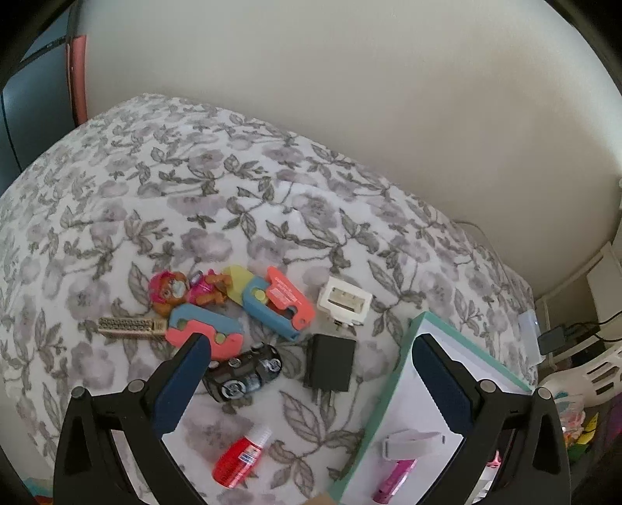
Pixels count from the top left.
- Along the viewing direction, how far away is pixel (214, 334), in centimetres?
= 19.0
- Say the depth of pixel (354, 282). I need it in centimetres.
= 28.6
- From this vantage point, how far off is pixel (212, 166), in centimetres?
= 33.6
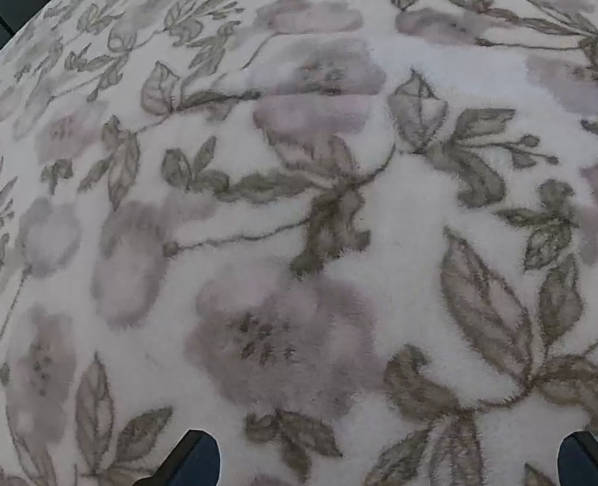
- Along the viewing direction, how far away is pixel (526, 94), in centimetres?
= 16.0
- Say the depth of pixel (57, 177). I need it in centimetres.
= 22.4
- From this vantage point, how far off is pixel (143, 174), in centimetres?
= 19.9
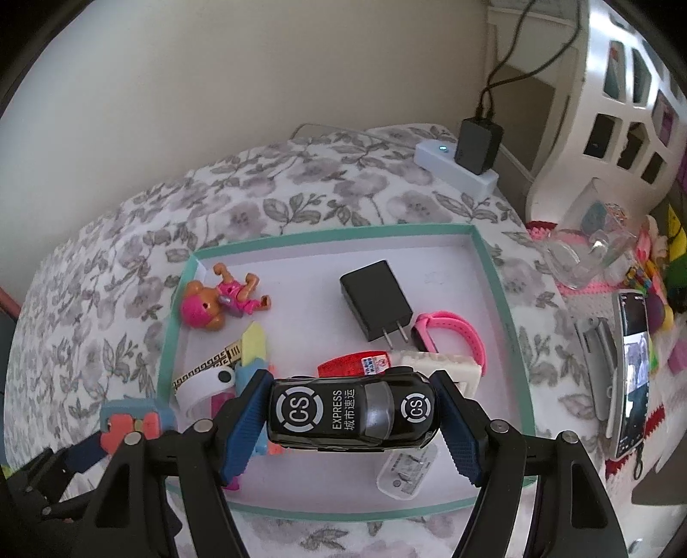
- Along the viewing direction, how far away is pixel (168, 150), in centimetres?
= 37.4
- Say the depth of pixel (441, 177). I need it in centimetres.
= 30.9
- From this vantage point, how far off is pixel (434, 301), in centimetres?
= 22.4
